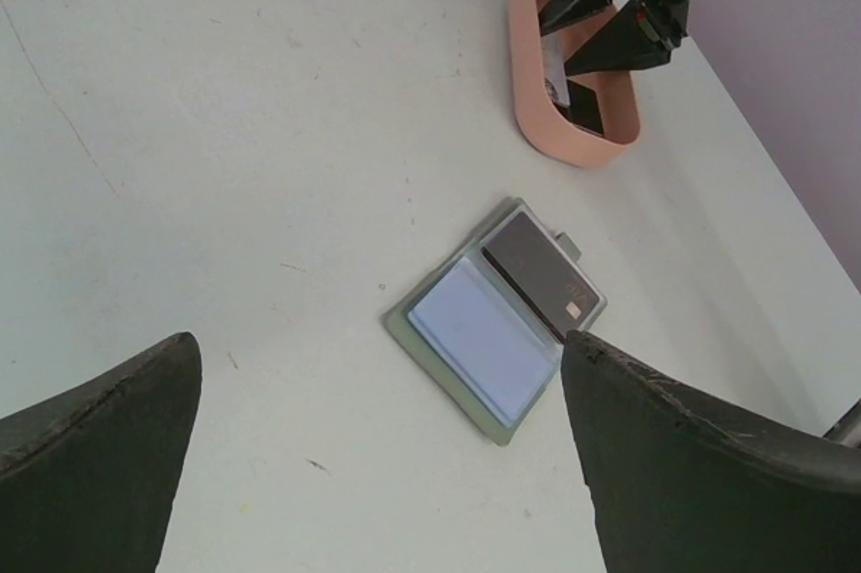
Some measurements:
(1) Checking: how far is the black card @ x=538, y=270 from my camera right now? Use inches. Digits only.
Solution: 16.8
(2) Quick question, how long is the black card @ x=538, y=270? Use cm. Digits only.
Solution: 8.6
